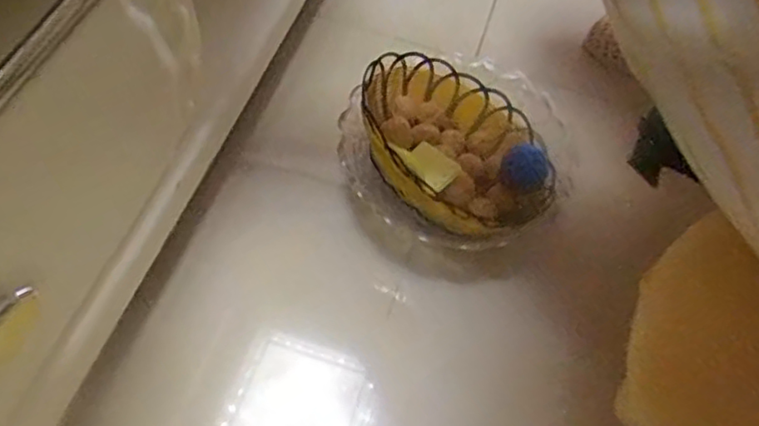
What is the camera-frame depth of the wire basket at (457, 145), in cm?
63.2
